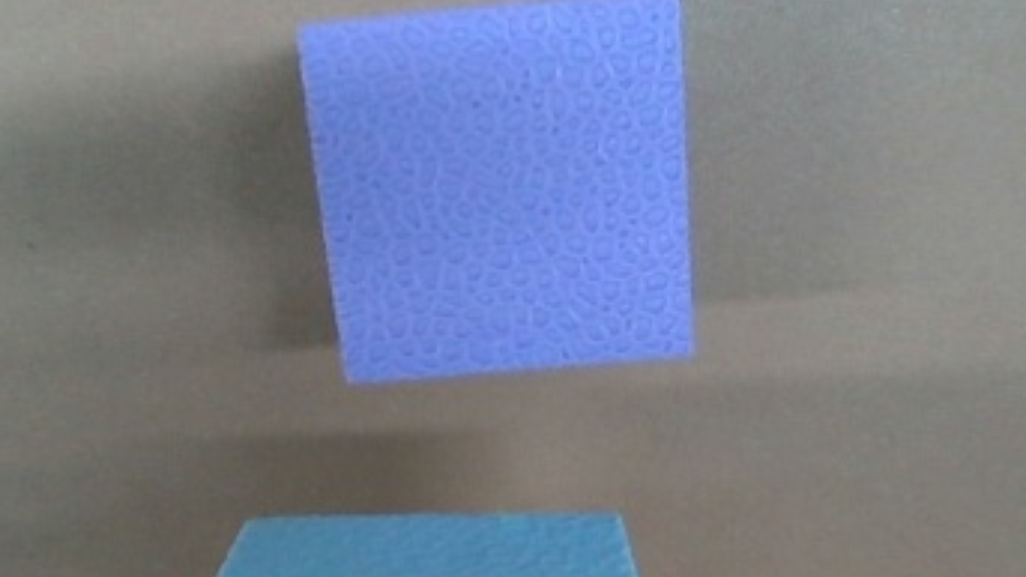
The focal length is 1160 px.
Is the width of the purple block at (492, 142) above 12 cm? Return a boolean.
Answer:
false
